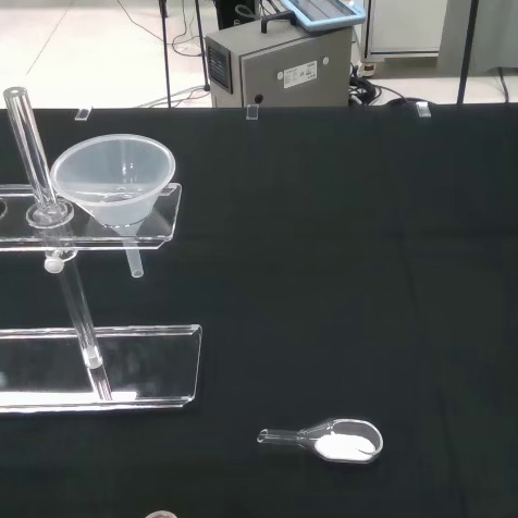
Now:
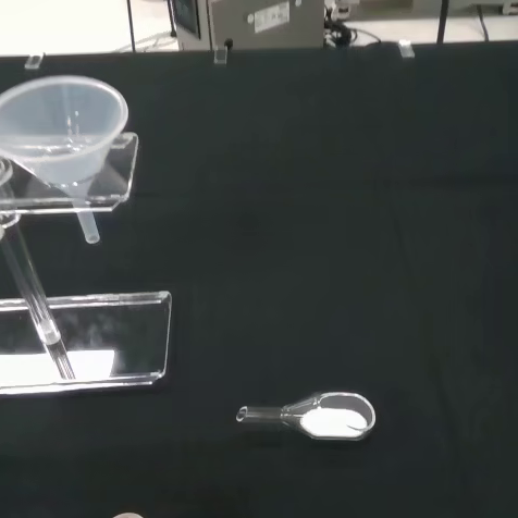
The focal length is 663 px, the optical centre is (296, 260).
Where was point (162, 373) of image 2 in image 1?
[192, 397]
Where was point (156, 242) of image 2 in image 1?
[189, 279]
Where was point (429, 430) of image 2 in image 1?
[432, 457]
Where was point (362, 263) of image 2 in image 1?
[376, 304]
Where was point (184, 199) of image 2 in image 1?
[215, 242]
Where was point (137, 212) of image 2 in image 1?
[175, 253]
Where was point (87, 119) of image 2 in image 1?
[140, 170]
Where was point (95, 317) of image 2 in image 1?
[133, 345]
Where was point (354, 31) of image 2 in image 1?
[378, 87]
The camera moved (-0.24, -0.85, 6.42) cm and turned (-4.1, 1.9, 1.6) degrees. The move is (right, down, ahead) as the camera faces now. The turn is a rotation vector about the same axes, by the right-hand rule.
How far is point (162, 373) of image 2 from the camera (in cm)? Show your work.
In image 1: (192, 397)
Lens distortion: small
Without the rotation = (192, 397) rotated by (4.1, -1.9, -1.6) degrees = (174, 352)
Parallax in y = 352 - 373 = -21 px
Pixels from centre = 352 - 260 = 92 px
Depth = (focal length * move down - pixels from centre * move ahead) / parallax = (663 * (-0.85) - 92 * 6.42) / (-21) = (-563.55 - 590.64) / (-21) = -1154.19 / (-21) = 55.0 cm
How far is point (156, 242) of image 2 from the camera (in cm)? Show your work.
In image 1: (189, 279)
Lens distortion: small
Without the rotation = (189, 279) rotated by (4.1, -1.9, -1.6) degrees = (166, 235)
Parallax in x = 166 - 156 = 10 px
Pixels from centre = 166 - 296 = -130 px
Depth = (focal length * move right - pixels from centre * move ahead) / parallax = (663 * (-0.24) - (-130) * 6.42) / 10 = (-159.12 - (-834.6)) / 10 = 675.48 / 10 = 67.5 cm
